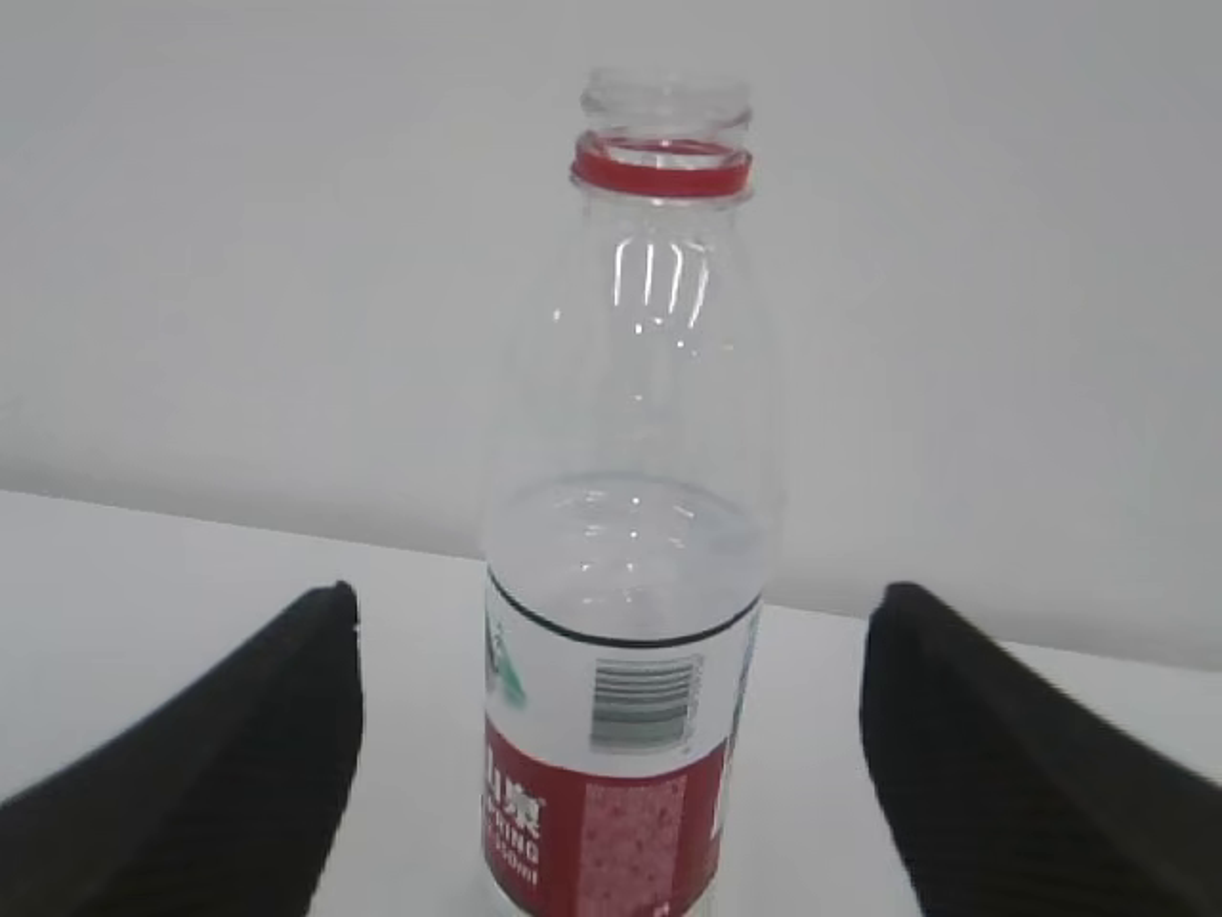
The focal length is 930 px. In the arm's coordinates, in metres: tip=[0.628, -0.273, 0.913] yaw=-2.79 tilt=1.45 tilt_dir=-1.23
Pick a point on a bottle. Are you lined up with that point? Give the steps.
Bottle: pixel (631, 574)
Going straight down, the gripper lands: below the picture
Error right in the picture ≈ 0.008 m
Error up in the picture ≈ 0.049 m
Picture right, in the arm's axes = (cos(yaw), sin(yaw)) = (cos(-2.79), sin(-2.79)) = (-0.939, -0.344)
Picture up, in the arm's axes = (-sin(yaw), cos(yaw)) = (0.344, -0.939)
Move = error right × picture right + error up × picture up = 0.008 × (-0.939, -0.344) + 0.049 × (0.344, -0.939) = (0.009, -0.049) m
Goal = tip + move = (0.628, -0.273) + (0.009, -0.049) = (0.637, -0.322) m
Length of the move = √(0.009² + (-0.049)²) = 0.050 m
Lined up (within 0.02 m)? 0.050 ≥ 0.02, so no
